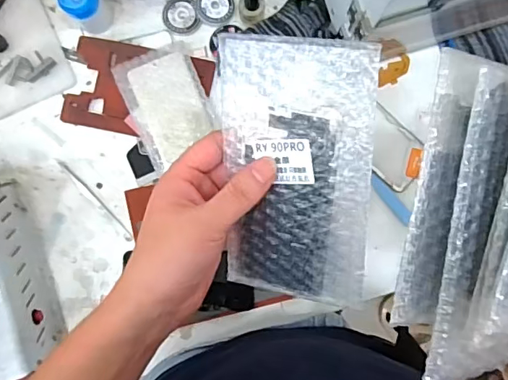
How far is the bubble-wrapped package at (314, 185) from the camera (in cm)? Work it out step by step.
Edge pixels: (299, 37), (281, 293)
Physical span ≈ 16.7 cm
Span in pixels = √((299 − 281)² + (293 − 37)²) = 257 px
Focal length ≈ 490 px
Depth = focal length × physical span ÷ span in pixels = 490 × 16.7 ÷ 257 = 31.8 cm
